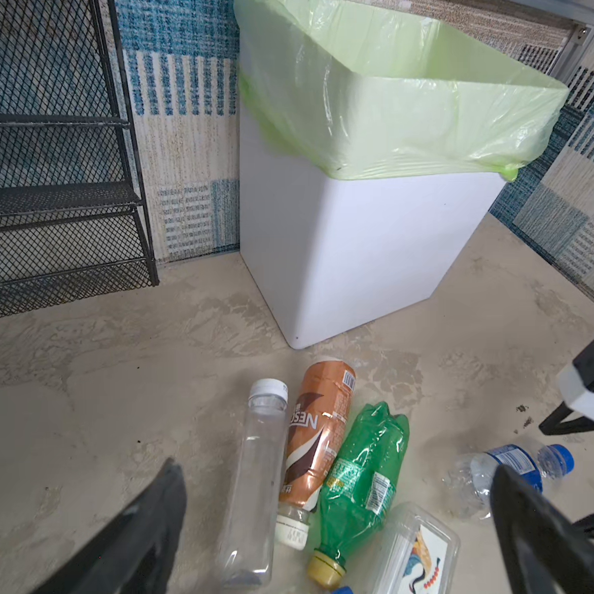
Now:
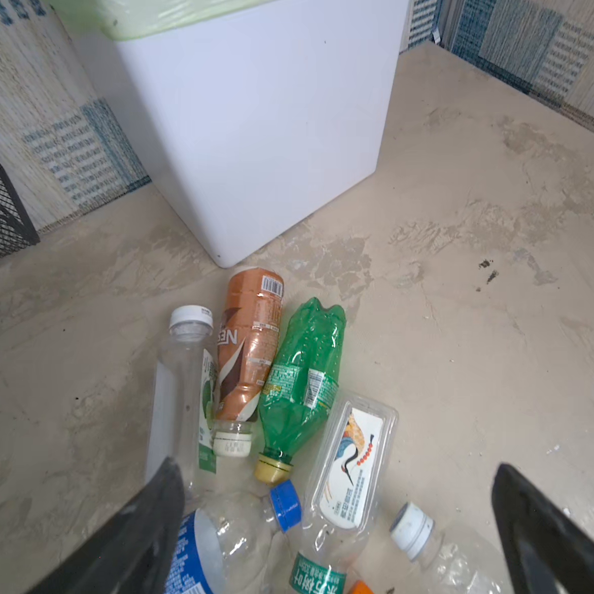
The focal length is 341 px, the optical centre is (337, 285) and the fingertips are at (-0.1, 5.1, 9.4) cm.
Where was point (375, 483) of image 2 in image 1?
out of view
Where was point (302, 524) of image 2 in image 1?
out of view
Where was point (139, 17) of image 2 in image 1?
[355, 169]
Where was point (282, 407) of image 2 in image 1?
[343, 504]
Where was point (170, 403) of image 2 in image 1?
[255, 477]
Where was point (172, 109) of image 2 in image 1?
[336, 226]
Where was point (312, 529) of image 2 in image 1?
out of view
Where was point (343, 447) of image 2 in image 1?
[411, 565]
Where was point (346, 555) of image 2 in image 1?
out of view
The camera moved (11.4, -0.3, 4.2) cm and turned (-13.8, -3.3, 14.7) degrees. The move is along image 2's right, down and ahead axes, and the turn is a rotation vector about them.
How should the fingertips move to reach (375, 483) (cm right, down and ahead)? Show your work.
Same point in image 1: out of view, so can't triangulate
Estimated depth ≈ 25.8 cm
Right of the camera ≈ 2.9 cm
Down from the camera ≈ 14.1 cm
From the fingertips = (right, down, depth) − fingertips = (2.9, 14.1, 25.8) − (-0.1, 5.1, 9.4) = (3.0, 9.0, 16.4) cm
Is that point where the fingertips would close? no
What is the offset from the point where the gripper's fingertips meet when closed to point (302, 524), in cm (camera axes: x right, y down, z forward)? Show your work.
Same point in image 1: out of view, so can't triangulate
Estimated depth ≈ 25.2 cm
Right of the camera ≈ -2.6 cm
Down from the camera ≈ 16.6 cm
From the fingertips = (right, down, depth) − fingertips = (-2.6, 16.6, 25.2) − (-0.1, 5.1, 9.4) = (-2.5, 11.5, 15.8) cm
Is that point where the fingertips would close? no
